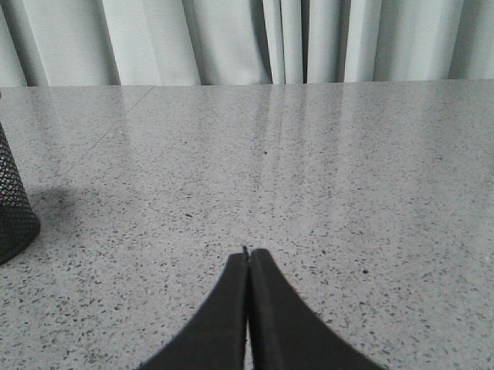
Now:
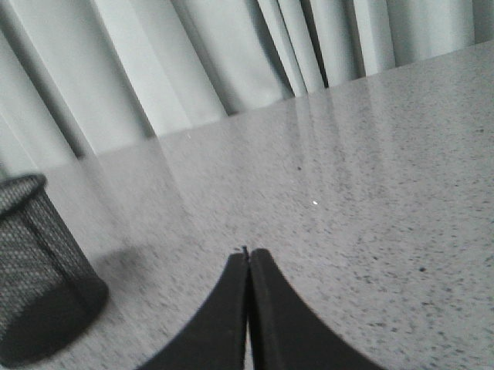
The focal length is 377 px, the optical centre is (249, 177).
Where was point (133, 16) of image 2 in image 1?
out of view
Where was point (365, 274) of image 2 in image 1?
[311, 264]
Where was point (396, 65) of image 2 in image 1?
[373, 79]
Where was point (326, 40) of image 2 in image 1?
[316, 36]
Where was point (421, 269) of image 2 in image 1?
[364, 271]
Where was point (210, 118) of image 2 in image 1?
[183, 81]
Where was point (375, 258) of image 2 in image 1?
[323, 252]
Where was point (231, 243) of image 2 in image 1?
[182, 208]
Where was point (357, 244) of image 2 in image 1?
[309, 236]
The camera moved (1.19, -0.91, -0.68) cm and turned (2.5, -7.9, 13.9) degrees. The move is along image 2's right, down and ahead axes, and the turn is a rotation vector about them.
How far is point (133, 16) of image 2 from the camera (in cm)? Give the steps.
Same point in image 1: out of view, so can't triangulate
Estimated depth ≈ 55.9 cm
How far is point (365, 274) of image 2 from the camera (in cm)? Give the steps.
Same point in image 1: (311, 264)
Lens distortion: small
Corrected for the turn = (311, 264) rotated by (-2.5, 7.9, -13.9) degrees = (389, 260)
Shift in x = 389 - 365 = 24 px
Pixels from centre = 389 - 249 = 140 px
Depth = (focal length · move right - pixels from centre · move ahead) / shift = (377 · 1.19 - 140 · (-0.68)) / 24 = (448.63 - (-95.2)) / 24 = 543.83 / 24 = 22.7 cm
